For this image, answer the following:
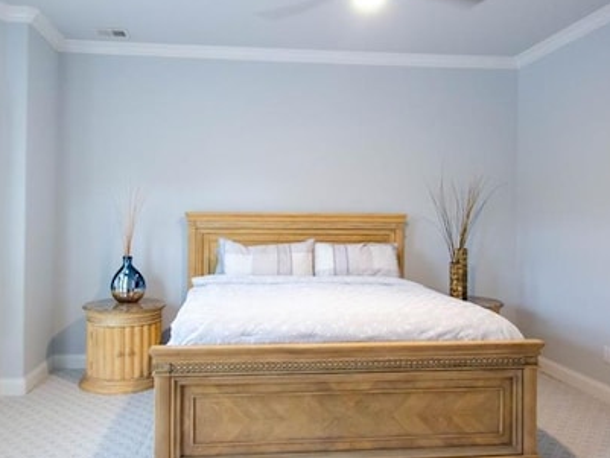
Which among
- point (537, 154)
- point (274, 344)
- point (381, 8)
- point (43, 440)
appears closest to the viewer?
point (274, 344)

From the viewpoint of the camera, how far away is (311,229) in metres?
4.42

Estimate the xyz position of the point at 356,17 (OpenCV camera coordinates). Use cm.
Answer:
(38, -157, 367)

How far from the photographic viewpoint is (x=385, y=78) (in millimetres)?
4593

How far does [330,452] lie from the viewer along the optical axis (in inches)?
98.0

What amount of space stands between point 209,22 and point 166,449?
2935 millimetres

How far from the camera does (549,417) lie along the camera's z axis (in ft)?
11.1

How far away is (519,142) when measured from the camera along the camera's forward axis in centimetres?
476

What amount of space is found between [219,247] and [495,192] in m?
2.60

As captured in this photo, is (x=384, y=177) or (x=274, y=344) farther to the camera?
(x=384, y=177)

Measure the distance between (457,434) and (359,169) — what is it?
257 centimetres

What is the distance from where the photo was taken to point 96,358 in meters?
3.74

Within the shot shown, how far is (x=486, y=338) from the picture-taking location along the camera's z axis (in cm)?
259

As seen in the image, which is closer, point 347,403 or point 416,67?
point 347,403

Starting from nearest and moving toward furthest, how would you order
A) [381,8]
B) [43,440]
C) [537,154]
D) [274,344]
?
[274,344] → [43,440] → [381,8] → [537,154]

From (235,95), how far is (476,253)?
105 inches

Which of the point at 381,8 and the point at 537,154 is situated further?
the point at 537,154

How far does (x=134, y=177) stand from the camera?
4.32 metres

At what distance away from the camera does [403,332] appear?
8.44 ft

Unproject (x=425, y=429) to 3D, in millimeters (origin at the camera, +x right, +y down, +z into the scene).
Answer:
(589, 986, 2553)

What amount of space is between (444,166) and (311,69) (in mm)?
1529

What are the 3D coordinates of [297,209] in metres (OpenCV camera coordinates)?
(-0.07, -0.18, 4.50)

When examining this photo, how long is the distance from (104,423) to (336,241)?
7.53 feet
